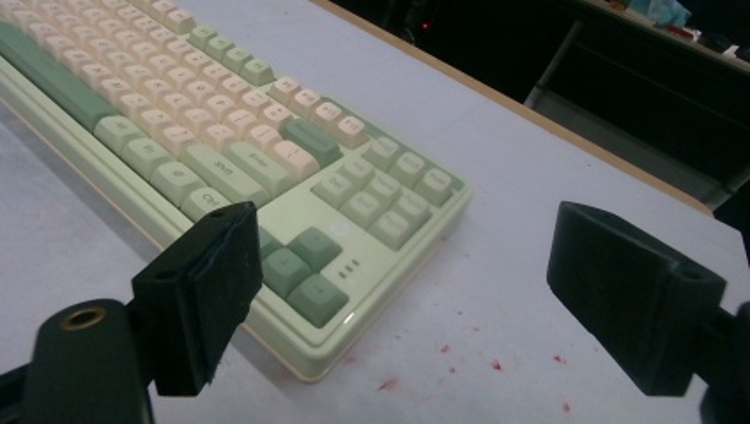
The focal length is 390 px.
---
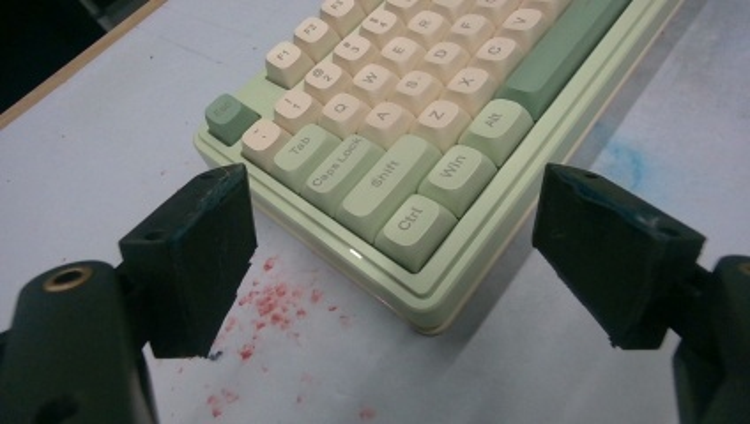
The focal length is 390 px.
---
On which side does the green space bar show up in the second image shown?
Right
